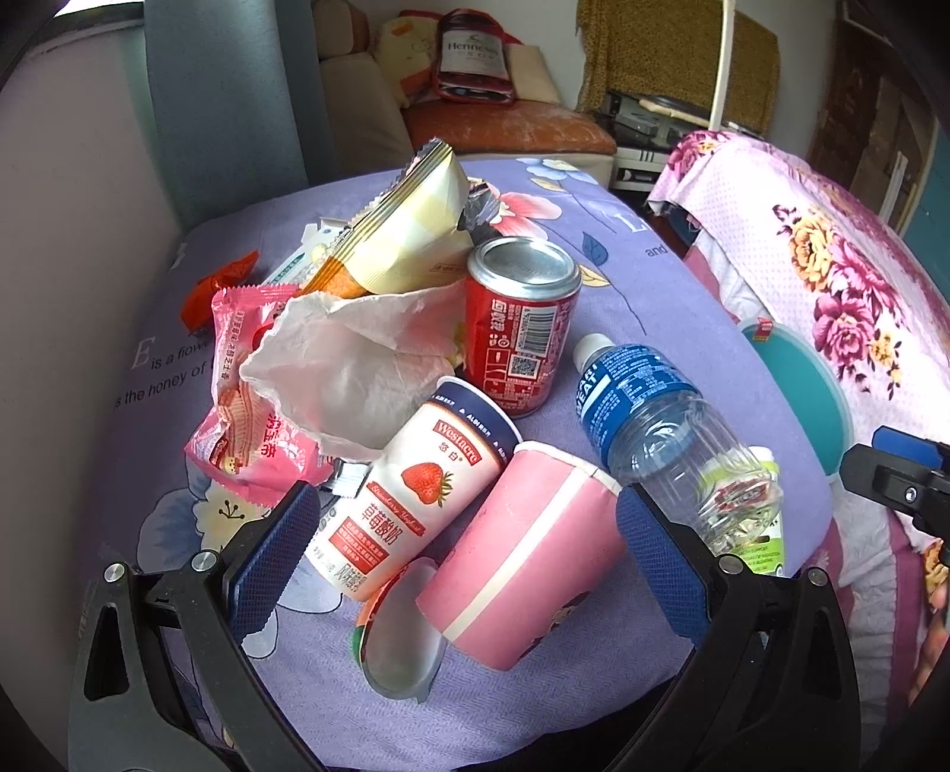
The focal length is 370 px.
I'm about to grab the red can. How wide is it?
0.052 m
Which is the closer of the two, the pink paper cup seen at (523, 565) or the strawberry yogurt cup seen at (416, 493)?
the pink paper cup
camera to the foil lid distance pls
0.132 m
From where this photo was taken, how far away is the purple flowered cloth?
0.308 m
